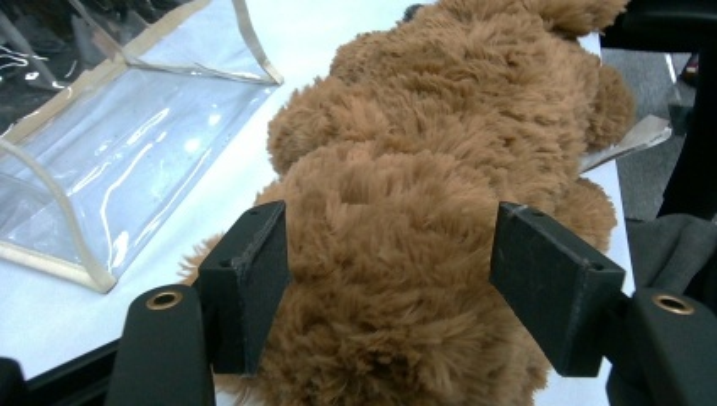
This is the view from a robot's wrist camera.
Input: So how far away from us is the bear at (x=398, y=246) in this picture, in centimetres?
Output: 11.2 cm
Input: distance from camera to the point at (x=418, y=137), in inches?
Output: 6.0 in
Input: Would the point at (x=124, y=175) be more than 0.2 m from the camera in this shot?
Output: Yes
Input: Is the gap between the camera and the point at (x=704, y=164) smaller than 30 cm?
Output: No
